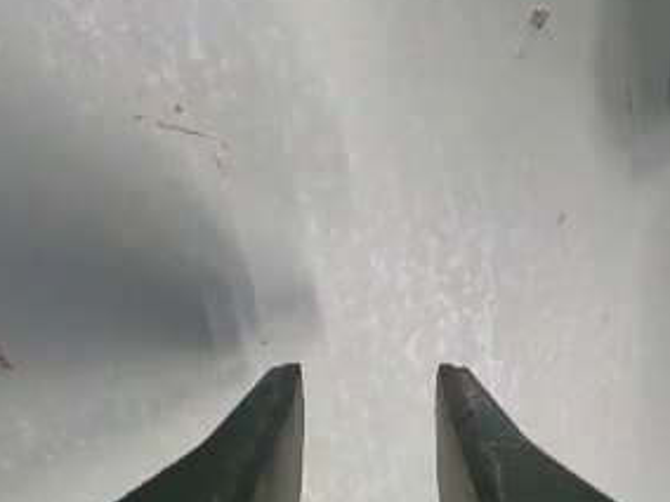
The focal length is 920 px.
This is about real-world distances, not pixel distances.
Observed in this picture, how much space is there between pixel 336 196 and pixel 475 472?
65 millimetres

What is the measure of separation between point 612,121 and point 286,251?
0.08 metres

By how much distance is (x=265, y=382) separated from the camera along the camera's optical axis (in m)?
0.13

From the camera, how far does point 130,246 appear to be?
132mm

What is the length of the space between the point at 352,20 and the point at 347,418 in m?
0.08

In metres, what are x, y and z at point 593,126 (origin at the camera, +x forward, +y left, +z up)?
(0.184, -0.052, 0.025)

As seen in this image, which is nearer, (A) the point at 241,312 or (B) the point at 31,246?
(B) the point at 31,246

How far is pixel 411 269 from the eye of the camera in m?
0.17

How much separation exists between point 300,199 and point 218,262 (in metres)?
0.02

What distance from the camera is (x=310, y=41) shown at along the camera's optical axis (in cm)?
13.5

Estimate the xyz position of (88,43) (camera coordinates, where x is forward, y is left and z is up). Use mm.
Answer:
(115, 30, 26)

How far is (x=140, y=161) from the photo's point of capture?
0.416ft

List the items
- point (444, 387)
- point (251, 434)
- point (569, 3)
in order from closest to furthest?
point (251, 434) < point (444, 387) < point (569, 3)

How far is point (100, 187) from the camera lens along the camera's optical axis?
12.5 centimetres

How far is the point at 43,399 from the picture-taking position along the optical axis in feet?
0.44

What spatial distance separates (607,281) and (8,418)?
13.7cm

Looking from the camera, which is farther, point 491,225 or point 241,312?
point 491,225

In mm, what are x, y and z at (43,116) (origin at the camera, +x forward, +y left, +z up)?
(116, 36, 17)

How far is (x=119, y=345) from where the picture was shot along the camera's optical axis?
0.14 metres

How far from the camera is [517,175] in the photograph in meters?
0.18

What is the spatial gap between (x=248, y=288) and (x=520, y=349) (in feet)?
0.26

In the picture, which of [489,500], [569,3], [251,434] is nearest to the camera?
[489,500]

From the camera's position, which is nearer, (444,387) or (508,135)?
(444,387)
